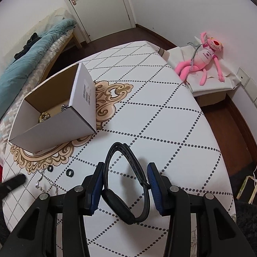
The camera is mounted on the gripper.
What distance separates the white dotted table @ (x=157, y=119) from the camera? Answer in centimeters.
17.7cm.
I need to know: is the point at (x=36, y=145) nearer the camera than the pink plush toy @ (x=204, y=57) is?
Yes.
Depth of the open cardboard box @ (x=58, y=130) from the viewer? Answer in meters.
0.163m.
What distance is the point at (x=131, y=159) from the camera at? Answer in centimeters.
12.0cm.
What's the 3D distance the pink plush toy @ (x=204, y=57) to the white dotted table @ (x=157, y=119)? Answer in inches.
24.0in.
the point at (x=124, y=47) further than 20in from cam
No.
